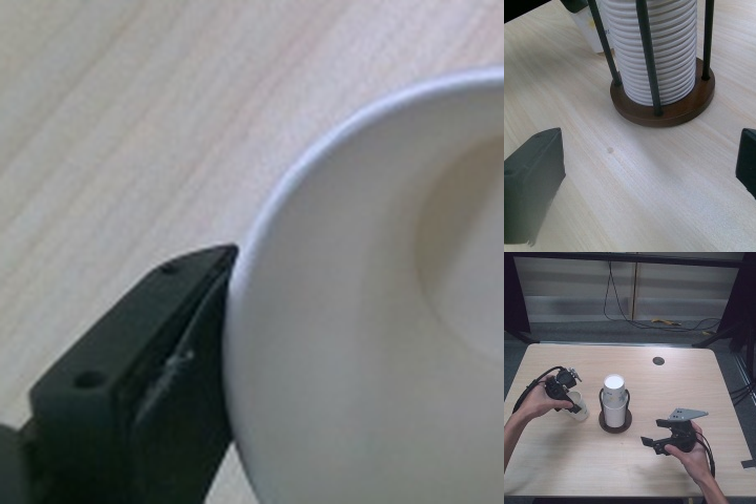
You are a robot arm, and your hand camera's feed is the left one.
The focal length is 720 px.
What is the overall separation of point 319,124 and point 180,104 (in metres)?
0.034

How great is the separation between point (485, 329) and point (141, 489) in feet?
0.239

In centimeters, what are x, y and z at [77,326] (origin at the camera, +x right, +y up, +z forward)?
(-3.9, -1.8, 18.5)

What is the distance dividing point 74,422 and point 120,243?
0.382ft

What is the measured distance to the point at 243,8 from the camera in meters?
0.177

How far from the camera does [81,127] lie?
7.32 inches

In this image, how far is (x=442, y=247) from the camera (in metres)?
0.125

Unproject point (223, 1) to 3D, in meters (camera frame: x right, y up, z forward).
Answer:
(-0.006, 0.060, 0.178)

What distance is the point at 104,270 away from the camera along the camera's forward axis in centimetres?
18.4

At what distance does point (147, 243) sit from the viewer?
18.1 centimetres

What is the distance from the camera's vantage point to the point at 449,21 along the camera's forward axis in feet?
0.538

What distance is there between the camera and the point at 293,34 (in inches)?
6.83

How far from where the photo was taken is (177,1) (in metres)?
0.181

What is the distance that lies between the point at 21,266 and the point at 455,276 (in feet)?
0.360

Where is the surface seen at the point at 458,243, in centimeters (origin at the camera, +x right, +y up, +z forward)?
(3.7, 0.1, 12.4)

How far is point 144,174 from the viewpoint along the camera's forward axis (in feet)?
0.596
